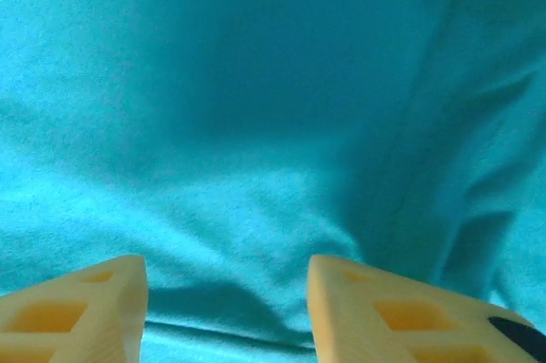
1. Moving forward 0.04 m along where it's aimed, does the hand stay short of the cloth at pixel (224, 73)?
Nope
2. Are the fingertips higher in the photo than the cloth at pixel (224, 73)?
Nope
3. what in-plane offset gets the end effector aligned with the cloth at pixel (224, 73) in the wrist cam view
Left: 0.000 m and up: 0.038 m
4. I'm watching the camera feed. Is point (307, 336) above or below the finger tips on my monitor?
Below
